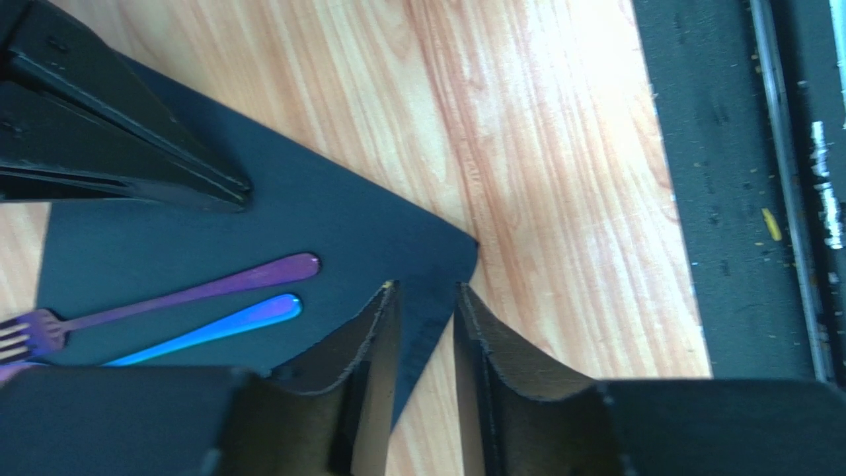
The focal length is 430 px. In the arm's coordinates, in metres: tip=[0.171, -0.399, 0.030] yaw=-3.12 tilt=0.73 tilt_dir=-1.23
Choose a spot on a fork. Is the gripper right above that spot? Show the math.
Fork: pixel (34, 332)
Spot straight below the gripper: (441, 281)
Offset right in the picture ≈ -0.218 m
Offset up in the picture ≈ -0.045 m
Picture right, in the arm's axes = (cos(yaw), sin(yaw)) = (cos(-3.12), sin(-3.12)) = (-1.000, -0.022)
Picture up, in the arm's axes = (-sin(yaw), cos(yaw)) = (0.022, -1.000)
Move = offset right · picture right + offset up · picture up = -0.218 · (-1.000, -0.022) + (-0.045) · (0.022, -1.000) = (0.217, 0.050) m
Target = tip + move = (0.171, -0.399) + (0.217, 0.050) = (0.388, -0.349) m
Length of the move = √(0.217² + 0.050²) = 0.223 m
Lined up (within 0.02 m)? 0.223 ≥ 0.02, so no
